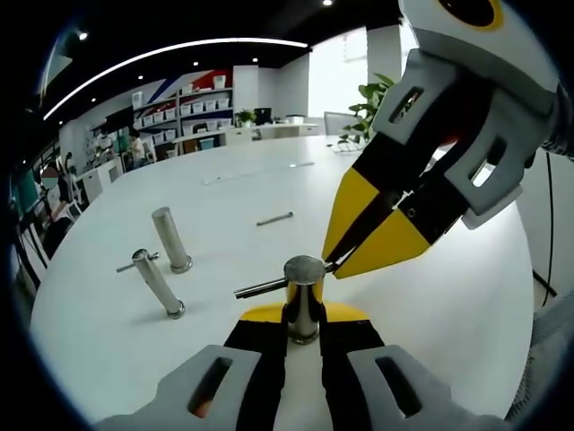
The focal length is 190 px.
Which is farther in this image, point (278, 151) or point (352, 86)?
point (352, 86)

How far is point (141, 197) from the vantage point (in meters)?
0.338

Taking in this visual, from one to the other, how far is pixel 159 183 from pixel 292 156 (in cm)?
41.4

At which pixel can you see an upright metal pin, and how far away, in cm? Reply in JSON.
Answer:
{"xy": [303, 272], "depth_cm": 8.8}

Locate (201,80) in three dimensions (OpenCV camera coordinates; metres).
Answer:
(-2.646, -3.790, 3.596)

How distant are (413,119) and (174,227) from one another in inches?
7.59

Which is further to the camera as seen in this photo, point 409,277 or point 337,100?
point 337,100

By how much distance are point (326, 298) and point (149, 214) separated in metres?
0.326

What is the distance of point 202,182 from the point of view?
0.391m

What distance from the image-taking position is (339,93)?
2.990 meters

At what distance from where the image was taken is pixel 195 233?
8.64 inches

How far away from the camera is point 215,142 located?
3999mm

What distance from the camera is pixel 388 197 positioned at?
0.079 meters

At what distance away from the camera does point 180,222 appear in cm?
24.2

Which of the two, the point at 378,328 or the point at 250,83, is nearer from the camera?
the point at 378,328

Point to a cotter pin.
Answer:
(262,287)

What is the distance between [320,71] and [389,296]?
4470 millimetres

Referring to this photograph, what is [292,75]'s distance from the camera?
12.910 feet

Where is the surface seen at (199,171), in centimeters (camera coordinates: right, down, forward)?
(-28.3, -13.8, 47.6)
